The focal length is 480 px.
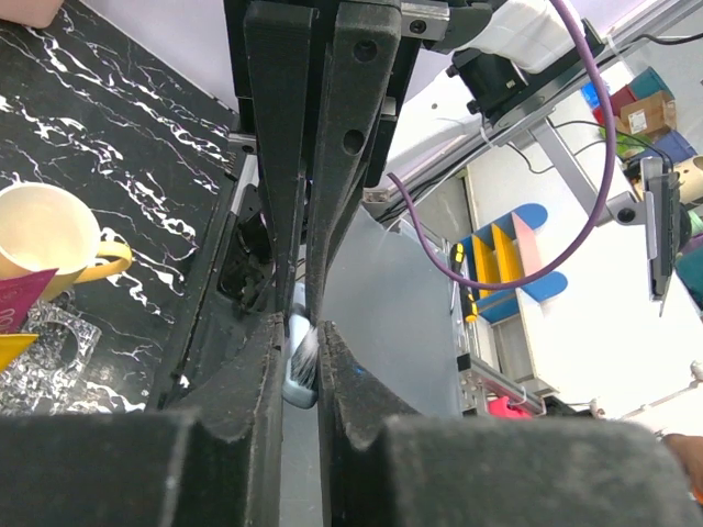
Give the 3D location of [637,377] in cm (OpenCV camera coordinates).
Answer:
(126.9, 50.7, 222.0)

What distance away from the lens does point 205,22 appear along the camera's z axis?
704 mm

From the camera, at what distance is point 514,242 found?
9.626 ft

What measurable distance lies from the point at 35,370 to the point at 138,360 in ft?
0.313

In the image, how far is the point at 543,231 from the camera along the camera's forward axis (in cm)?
303.1

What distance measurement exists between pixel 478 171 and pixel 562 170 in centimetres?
313.9

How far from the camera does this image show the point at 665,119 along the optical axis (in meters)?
2.923

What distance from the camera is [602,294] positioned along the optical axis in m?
2.511

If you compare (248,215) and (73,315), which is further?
(248,215)

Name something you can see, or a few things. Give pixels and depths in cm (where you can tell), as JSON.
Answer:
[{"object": "yellow mug", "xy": [38, 231], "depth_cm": 36.0}, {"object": "pink-magenta tube", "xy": [4, 302], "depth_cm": 27.9}, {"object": "toothbrush", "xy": [301, 363]}]

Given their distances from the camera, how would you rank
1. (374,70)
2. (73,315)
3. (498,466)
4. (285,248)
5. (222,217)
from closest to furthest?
(498,466), (374,70), (285,248), (73,315), (222,217)

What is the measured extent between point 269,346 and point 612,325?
263.8cm

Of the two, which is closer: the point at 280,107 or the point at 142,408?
the point at 280,107

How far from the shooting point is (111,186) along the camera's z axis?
52.9 centimetres

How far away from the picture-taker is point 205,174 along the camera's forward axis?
0.650m

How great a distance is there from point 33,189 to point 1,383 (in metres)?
0.162

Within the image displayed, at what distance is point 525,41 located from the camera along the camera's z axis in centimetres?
40.3

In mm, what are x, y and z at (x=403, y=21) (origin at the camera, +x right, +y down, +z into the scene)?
(18, -86, 172)
